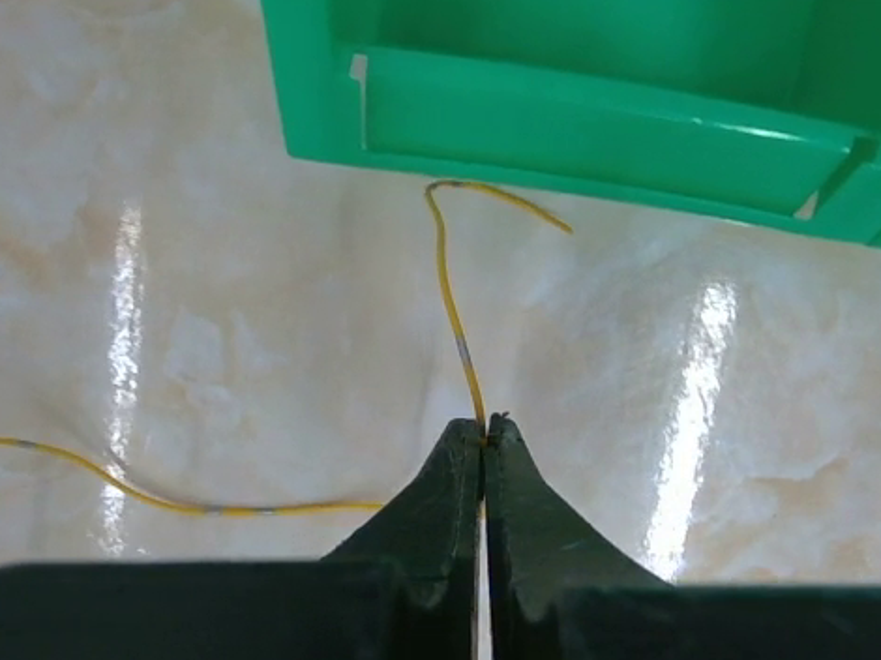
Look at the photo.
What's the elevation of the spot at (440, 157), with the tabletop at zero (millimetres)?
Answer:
31
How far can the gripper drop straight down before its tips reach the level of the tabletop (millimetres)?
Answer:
35
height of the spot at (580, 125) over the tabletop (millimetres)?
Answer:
41
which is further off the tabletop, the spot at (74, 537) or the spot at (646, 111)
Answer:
spot at (646, 111)
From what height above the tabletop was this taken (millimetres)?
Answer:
177
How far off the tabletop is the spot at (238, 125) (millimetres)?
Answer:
0
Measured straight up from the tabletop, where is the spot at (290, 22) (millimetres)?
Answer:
54
